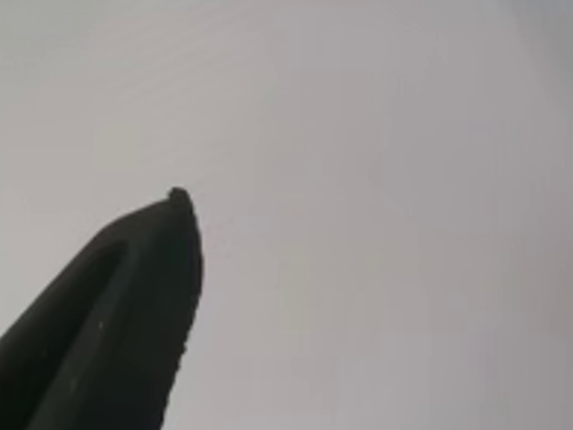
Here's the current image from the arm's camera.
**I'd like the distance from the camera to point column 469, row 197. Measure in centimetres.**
It's about 29.0 cm away.

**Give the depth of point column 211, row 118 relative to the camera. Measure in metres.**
Roughly 0.312 m from the viewpoint.

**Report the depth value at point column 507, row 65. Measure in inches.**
About 11.6 in.

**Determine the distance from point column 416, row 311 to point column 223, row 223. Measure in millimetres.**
Best guess: 66 mm.

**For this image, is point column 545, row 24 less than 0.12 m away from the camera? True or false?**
false

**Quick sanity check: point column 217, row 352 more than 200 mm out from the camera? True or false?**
true

